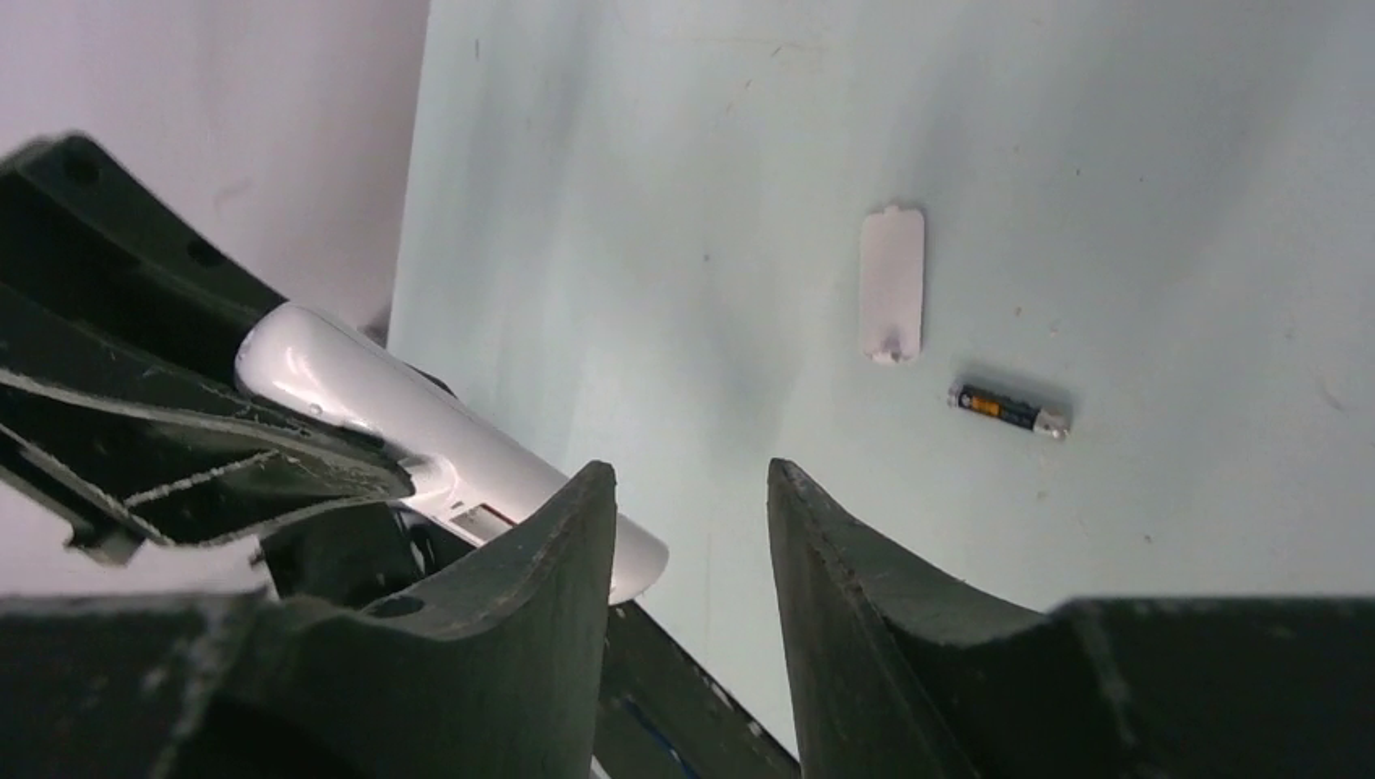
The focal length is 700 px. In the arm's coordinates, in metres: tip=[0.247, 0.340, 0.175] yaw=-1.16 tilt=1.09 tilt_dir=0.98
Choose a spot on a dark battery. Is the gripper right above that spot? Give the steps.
Dark battery: at (972, 398)
Going straight down, the gripper lands at: (999, 427)
Error right in the picture: about -0.007 m
Error up in the picture: about 0.011 m
Picture right, in the arm's axes = (cos(yaw), sin(yaw)) = (cos(-1.16), sin(-1.16)) = (0.399, -0.917)
Picture up, in the arm's axes = (-sin(yaw), cos(yaw)) = (0.917, 0.399)
Move = error right * picture right + error up * picture up = -0.007 * (0.399, -0.917) + 0.011 * (0.917, 0.399) = (0.007, 0.011) m
New position = tip + move = (0.247, 0.340) + (0.007, 0.011) = (0.254, 0.351) m
Distance to move = sqrt(0.007^2 + 0.011^2) = 0.013 m
Lined up (within 0.02 m)? 0.013 < 0.02, so yes
